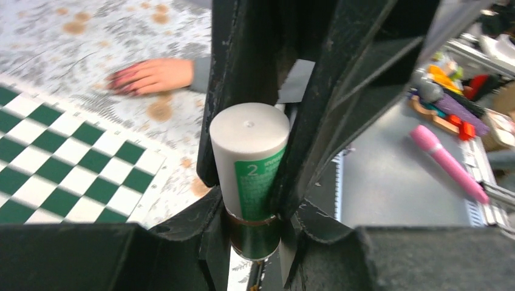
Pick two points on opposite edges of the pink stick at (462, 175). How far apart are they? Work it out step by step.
Actual size ≈ 23.4 cm
Endpoints: (415, 128), (488, 202)
Apparent size = √((488 - 415)² + (202 - 128)²) = 104 px
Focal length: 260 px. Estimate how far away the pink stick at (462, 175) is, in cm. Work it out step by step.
Distance from the camera = focal length · actual size / apparent size = 260 · 23.4 / 104 = 58.5 cm
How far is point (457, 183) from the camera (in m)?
0.641
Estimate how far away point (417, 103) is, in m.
0.742
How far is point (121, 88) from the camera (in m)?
0.479
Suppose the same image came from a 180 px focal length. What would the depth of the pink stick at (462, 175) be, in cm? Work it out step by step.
Distance from the camera = focal length · actual size / apparent size = 180 · 23.4 / 104 = 40.5 cm
